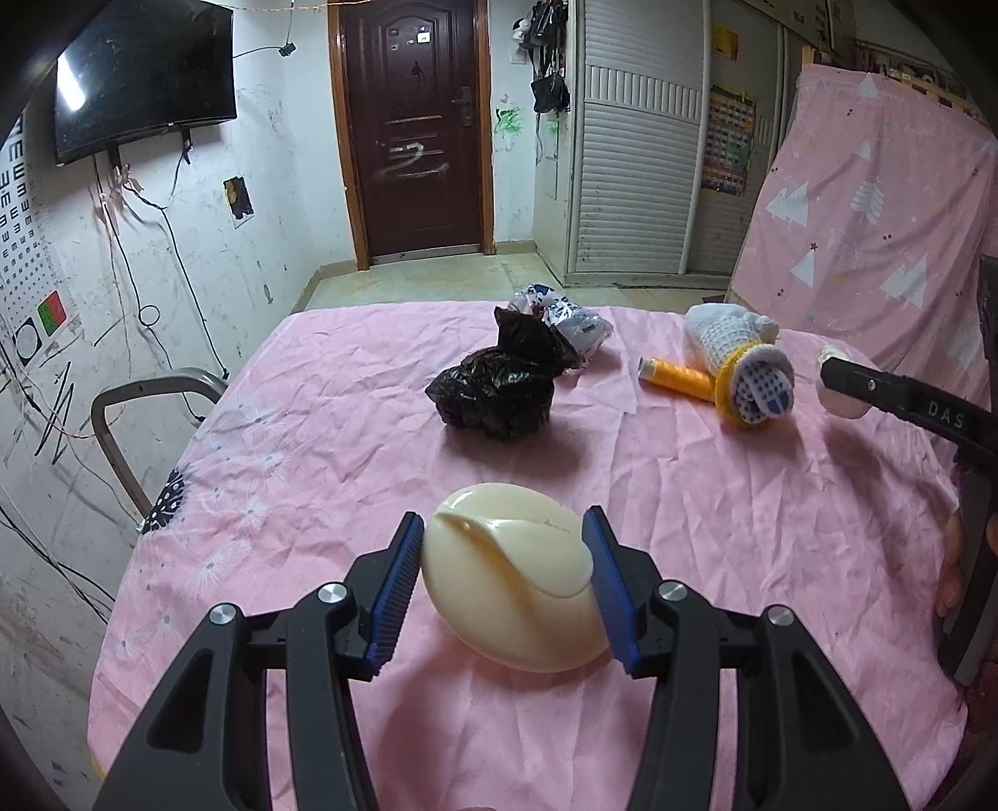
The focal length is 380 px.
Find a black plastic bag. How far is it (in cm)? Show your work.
Pixel: (499, 390)
Opposite edges: (466, 428), (553, 327)
Apparent size = √((553 − 466)² + (428 − 327)²) = 133 px
Actual size ≈ 6.3 cm
Distance = focal length × actual size / apparent size = 380 × 6.3 / 133 = 18.0 cm
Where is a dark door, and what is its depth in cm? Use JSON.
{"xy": [415, 123], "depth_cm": 169.8}
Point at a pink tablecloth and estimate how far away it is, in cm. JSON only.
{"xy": [313, 405], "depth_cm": 20.8}
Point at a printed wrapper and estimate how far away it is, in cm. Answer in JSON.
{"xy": [571, 321], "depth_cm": 22.9}
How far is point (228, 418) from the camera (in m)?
0.202
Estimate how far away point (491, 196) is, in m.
2.070
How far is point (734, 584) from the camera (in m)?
0.130
